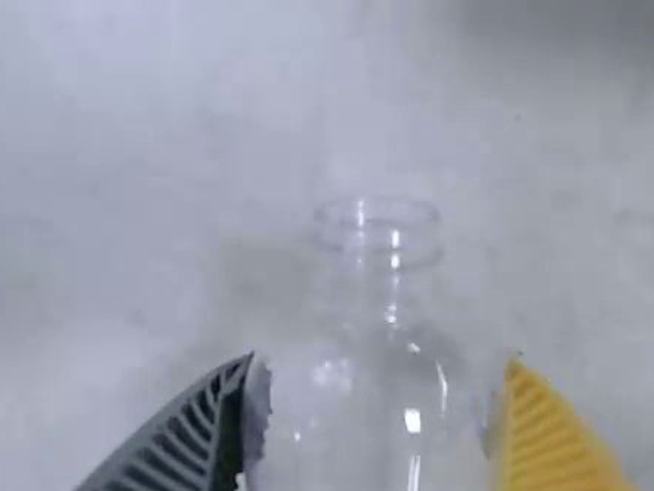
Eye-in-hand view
As the crow flies, the open-necked bottle seen at (375,407) to point (520,414) is three centimetres.
The distance between the lens and the open-necked bottle seen at (375,407) is thirteen centimetres.
Point (407,22) and point (167,324) sit about seven centimetres from each other.
The camera is separated from point (212,200) by thirteen centimetres.
